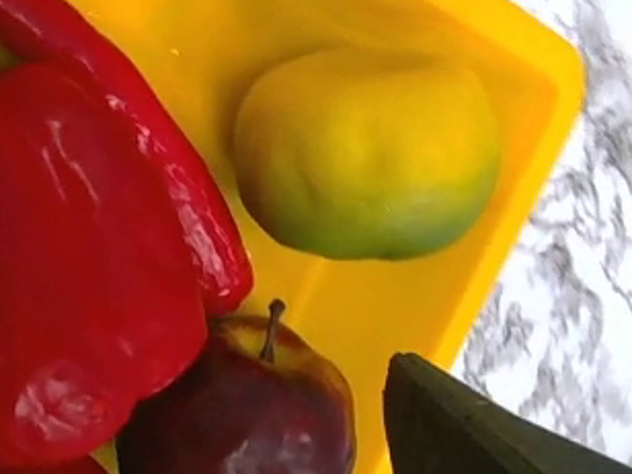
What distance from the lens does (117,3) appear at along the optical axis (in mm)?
218

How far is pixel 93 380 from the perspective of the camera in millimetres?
178

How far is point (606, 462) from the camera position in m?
0.097

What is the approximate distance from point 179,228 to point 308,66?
60 mm

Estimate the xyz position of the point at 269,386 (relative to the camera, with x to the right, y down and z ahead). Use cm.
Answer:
(-1.3, 4.2, 22.2)

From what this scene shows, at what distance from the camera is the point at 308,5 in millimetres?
245

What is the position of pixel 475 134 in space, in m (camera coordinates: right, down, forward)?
(0.041, -0.027, 0.222)

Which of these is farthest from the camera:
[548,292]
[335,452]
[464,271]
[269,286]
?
[548,292]

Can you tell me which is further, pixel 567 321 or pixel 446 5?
pixel 567 321

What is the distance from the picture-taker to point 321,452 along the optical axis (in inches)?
9.03

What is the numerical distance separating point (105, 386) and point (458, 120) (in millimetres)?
113

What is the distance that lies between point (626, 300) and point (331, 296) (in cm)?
20.3

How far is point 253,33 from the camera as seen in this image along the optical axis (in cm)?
24.5

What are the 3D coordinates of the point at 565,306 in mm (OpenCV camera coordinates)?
(116, 33, 398)

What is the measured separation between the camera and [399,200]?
21.3 centimetres

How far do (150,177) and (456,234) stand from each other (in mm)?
88

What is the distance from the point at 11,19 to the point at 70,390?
0.089 m

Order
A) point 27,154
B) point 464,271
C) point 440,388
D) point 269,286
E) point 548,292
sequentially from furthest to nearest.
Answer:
point 548,292, point 269,286, point 464,271, point 27,154, point 440,388

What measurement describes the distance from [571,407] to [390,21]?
0.273 m

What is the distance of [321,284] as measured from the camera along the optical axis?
29.1 cm

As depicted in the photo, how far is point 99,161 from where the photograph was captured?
0.590 ft

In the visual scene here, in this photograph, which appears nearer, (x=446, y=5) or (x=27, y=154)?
(x=27, y=154)

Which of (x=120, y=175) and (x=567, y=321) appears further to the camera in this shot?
(x=567, y=321)
